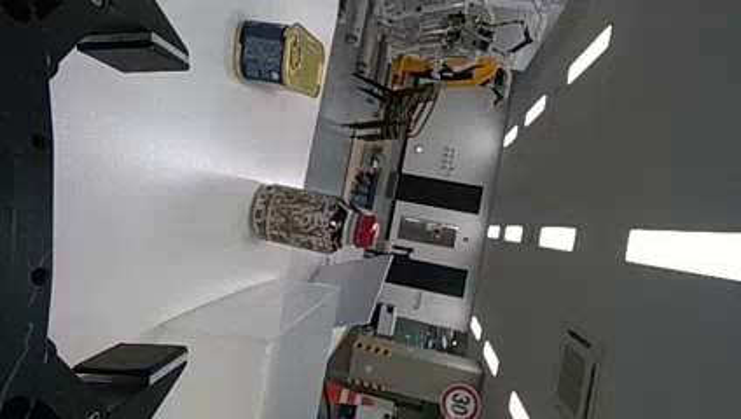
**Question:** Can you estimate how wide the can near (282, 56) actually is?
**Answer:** 4.8 cm

